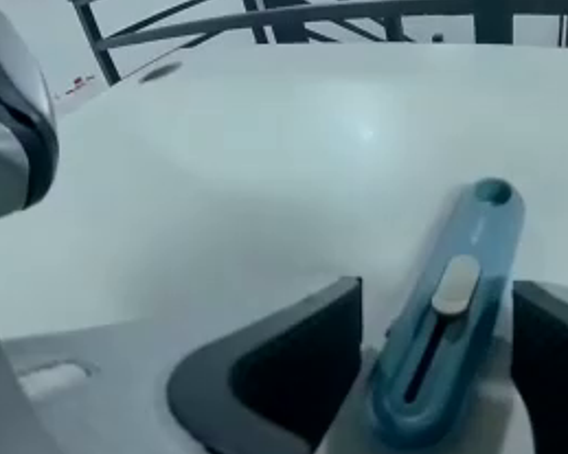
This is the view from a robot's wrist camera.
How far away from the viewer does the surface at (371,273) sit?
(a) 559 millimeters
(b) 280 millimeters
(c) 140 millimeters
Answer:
c
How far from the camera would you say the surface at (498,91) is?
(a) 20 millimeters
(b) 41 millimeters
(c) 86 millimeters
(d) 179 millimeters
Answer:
d
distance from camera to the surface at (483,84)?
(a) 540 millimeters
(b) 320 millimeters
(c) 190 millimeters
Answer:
c
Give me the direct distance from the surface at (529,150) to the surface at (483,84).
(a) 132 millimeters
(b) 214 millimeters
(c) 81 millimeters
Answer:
c
